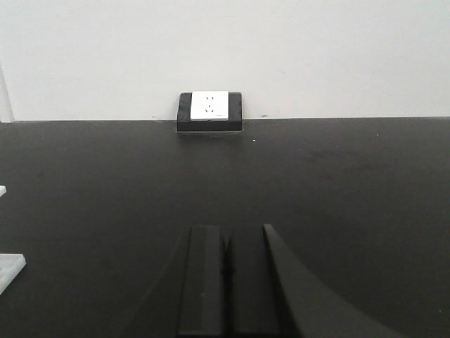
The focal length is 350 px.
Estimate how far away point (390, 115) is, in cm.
84.4
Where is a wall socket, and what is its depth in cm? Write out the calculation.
Position in the image: (208, 105)
Endpoints: (190, 105), (228, 105)
Span in the image = 228 − 190 = 38 px
Physical span ≈ 8.5 cm
Depth = focal length × physical span / span in the image = 350 × 8.5 / 38 = 78.3 cm
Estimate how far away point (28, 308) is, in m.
0.328
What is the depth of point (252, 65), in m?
0.805
